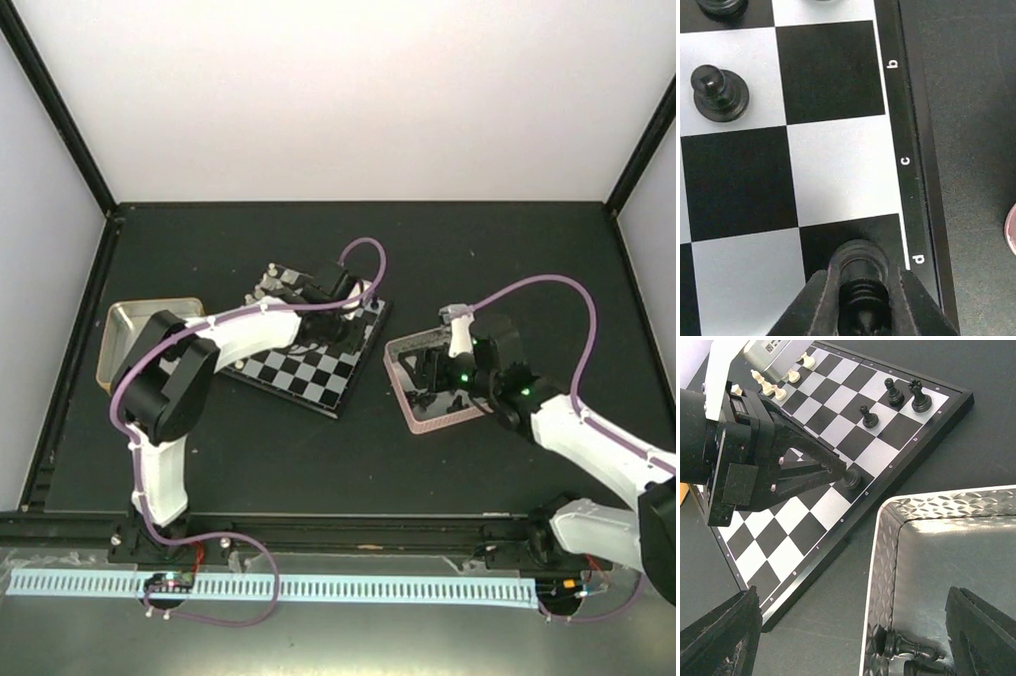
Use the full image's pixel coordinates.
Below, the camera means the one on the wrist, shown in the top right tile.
how far till the fingertips are even with the board near 733,185
Give it in metres.
0.028
Looking down from my wrist, is the board near 733,185 off to my left?
Yep
How far up or down in the gripper frame must the TCP shift to be aligned with the board near 733,185, in metres? Positive means up.
0.014
